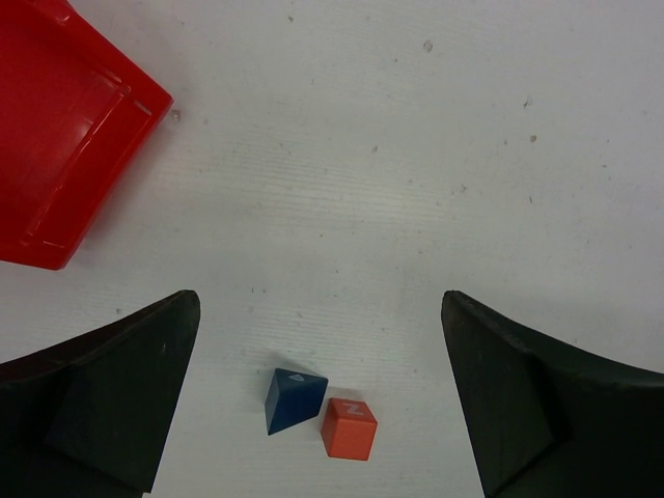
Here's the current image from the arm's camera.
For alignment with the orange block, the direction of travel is right.
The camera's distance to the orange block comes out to 11 inches.
